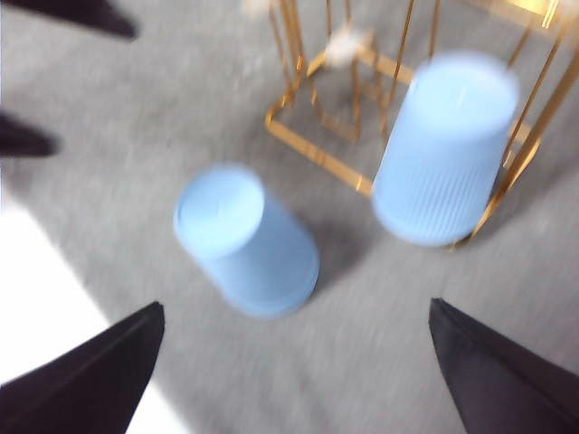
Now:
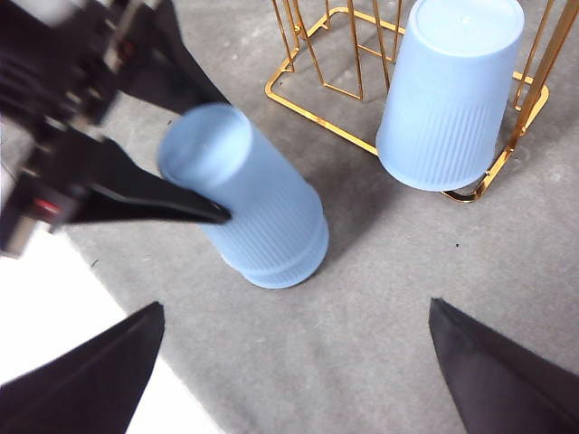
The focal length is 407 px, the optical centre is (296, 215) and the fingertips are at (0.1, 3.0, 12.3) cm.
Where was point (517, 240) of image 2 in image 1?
[501, 287]
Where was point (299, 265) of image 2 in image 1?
[290, 299]
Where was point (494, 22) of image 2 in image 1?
[488, 101]
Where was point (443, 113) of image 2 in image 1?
[438, 178]
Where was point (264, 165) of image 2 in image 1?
[273, 223]
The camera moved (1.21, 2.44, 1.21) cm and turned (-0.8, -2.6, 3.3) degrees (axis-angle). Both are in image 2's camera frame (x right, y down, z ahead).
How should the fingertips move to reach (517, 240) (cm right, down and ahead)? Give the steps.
Same point in image 1: (501, 287)
Lens distortion: small
With the camera's turn undone = (501, 287) rotated by (0.8, 2.6, -3.3) degrees = (528, 270)
Shift in y = 270 − 240 = 30 px
Pixels from centre = 270 − 215 = 55 px
Depth = (focal length × move down − pixels from centre × move ahead) / shift = (407 × 2.44 − 55 × 1.21) / 30 = (993.08 − 66.55) / 30 = 926.53 / 30 = 30.9 cm
Right of the camera = (x − centre x) × depth / focal length = (517 − 296) × 30.9 / 407 = 16.8 cm
Down from the camera = (y − centre y) × depth / focal length = (240 − 215) × 30.9 / 407 = 1.9 cm
From the fingertips = (right, down, depth) − fingertips = (16.8, 1.9, 30.9) − (0.1, 3.0, 12.3) = (16.7, -1.1, 18.6) cm
Would the fingertips close on that exact spot? no
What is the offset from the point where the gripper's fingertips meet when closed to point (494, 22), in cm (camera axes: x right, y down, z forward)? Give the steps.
Same point in image 1: (488, 101)
Lens distortion: small
With the camera's turn undone = (488, 101) rotated by (0.8, 2.6, -3.3) degrees = (505, 80)
Shift in y = 80 − 22 = 58 px
Pixels from centre = 80 − 215 = -135 px
Depth = (focal length × move down − pixels from centre × move ahead) / shift = (407 × 2.44 − (-135) × 1.21) / 58 = (993.08 − (-163.35)) / 58 = 1156.43 / 58 = 19.9 cm
Right of the camera = (x − centre x) × depth / focal length = (494 − 296) × 19.9 / 407 = 9.7 cm
Down from the camera = (y − centre y) × depth / focal length = (22 − 215) × 19.9 / 407 = -9.4 cm
From the fingertips = (right, down, depth) − fingertips = (9.7, -9.4, 19.9) − (0.1, 3.0, 12.3) = (9.6, -12.4, 7.6) cm
Would the fingertips close on that exact spot? no
